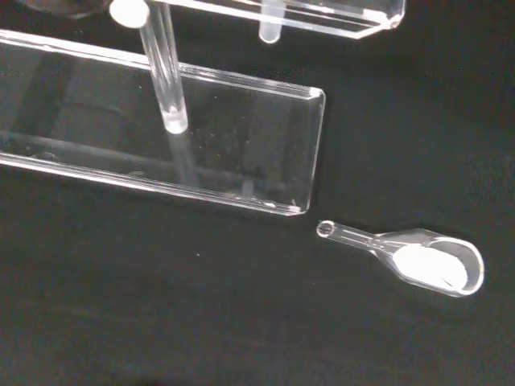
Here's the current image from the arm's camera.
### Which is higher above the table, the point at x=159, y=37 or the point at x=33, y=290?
the point at x=159, y=37

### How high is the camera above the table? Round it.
12 inches

